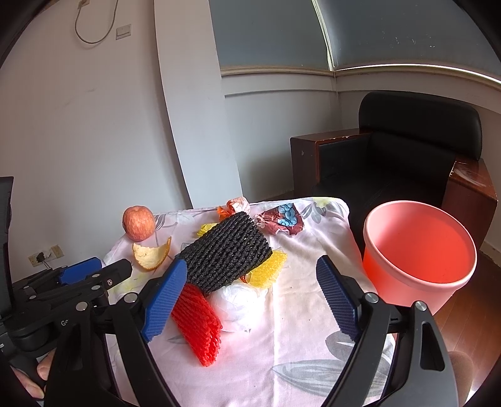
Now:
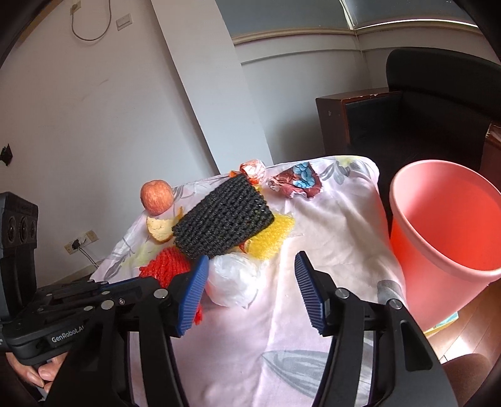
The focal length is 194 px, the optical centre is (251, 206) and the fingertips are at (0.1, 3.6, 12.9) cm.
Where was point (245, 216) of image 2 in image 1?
[249, 251]
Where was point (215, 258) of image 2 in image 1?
[223, 288]
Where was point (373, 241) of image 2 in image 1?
[352, 271]
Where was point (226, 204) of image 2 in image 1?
[232, 240]
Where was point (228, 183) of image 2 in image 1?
[231, 221]
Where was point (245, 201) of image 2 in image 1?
[248, 237]
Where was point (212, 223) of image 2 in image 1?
[221, 256]
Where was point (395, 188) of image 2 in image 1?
[368, 225]
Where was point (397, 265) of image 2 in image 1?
[372, 287]
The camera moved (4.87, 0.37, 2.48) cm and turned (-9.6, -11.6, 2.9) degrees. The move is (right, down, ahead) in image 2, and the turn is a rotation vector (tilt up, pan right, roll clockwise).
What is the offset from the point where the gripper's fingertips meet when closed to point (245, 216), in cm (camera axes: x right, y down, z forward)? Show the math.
Match in image 1: (249, 251)
Lens distortion: small
Corrected for the turn = (249, 251) rotated by (9.6, 11.6, -2.9) degrees = (290, 217)
Parallax in x = 290 - 245 = 45 px
Pixels from centre = 290 - 251 = 39 px
Depth = (focal length * move right - pixels from centre * move ahead) / parallax = (194 * 4.87 - 39 * 2.48) / 45 = (944.78 - 96.72) / 45 = 848.06 / 45 = 18.8 cm
Right of the camera = (x - centre x) * depth / focal length = (245 - 251) * 18.8 / 194 = -0.6 cm
Down from the camera = (y - centre y) * depth / focal length = (216 - 206) * 18.8 / 194 = 1.0 cm
From the fingertips = (right, down, depth) - fingertips = (-0.6, 1.0, 18.8) - (0.1, 3.6, 12.9) = (-0.7, -2.6, 5.9) cm
Between the fingers? no
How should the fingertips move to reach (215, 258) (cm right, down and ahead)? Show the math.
Match in image 1: (223, 288)
Lens distortion: small
Corrected for the turn = (223, 288) rotated by (9.6, 11.6, -2.9) degrees = (266, 252)
Parallax in x = 266 - 215 = 51 px
Pixels from centre = 266 - 251 = 15 px
Depth = (focal length * move right - pixels from centre * move ahead) / parallax = (194 * 4.87 - 15 * 2.48) / 51 = (944.78 - 37.2) / 51 = 907.58 / 51 = 17.8 cm
Right of the camera ≈ -3.4 cm
Down from the camera ≈ 5.0 cm
From the fingertips = (right, down, depth) - fingertips = (-3.4, 5.0, 17.8) - (0.1, 3.6, 12.9) = (-3.5, 1.4, 4.9) cm
Between the fingers? no
